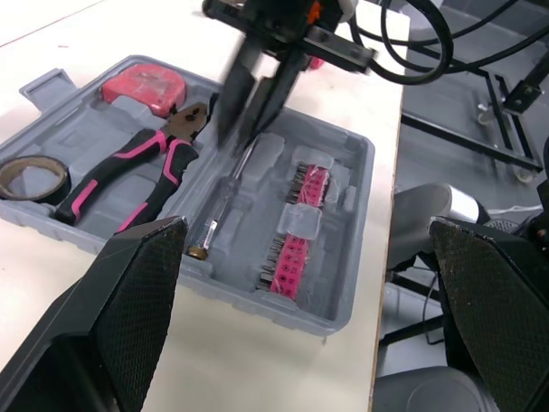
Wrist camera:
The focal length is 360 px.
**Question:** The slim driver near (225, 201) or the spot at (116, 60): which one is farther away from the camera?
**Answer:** spot at (116, 60)

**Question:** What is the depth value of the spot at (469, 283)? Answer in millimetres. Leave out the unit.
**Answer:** 84

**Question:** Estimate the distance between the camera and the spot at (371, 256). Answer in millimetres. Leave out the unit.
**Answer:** 259

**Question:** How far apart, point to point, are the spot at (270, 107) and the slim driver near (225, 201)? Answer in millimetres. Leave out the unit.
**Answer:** 76

